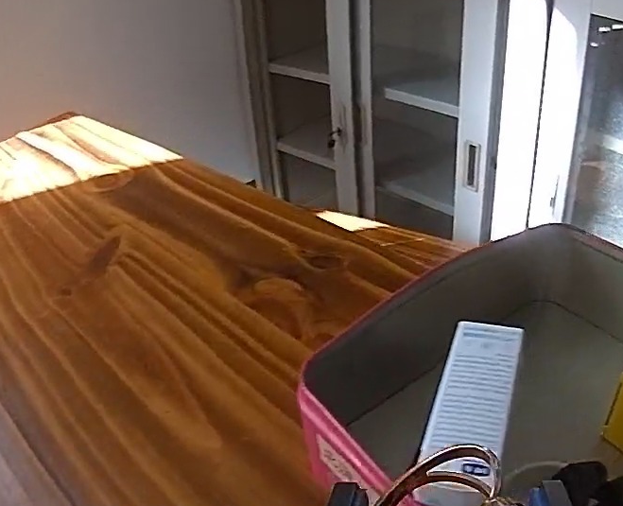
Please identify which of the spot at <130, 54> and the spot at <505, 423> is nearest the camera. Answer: The spot at <505, 423>
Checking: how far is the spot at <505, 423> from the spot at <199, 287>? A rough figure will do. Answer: 10 inches
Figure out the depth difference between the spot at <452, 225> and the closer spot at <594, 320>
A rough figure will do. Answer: 39 inches
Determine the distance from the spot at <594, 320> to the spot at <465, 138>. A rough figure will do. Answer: 34 inches
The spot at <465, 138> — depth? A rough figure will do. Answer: 44 inches
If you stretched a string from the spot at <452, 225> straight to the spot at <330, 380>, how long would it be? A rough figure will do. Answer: 44 inches
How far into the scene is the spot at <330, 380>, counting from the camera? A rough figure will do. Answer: 9 inches
